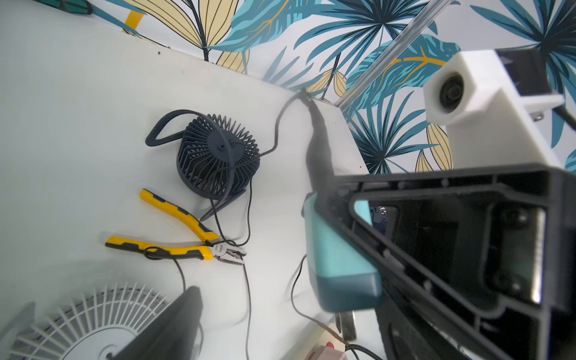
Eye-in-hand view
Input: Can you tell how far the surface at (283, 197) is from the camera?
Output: 43.5 centimeters.
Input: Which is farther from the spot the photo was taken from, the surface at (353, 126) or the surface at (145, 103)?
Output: The surface at (353, 126).
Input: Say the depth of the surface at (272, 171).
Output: 45.1 centimeters.
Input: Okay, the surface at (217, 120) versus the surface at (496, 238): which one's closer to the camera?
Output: The surface at (496, 238).
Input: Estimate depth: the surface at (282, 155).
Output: 49.4 centimeters.
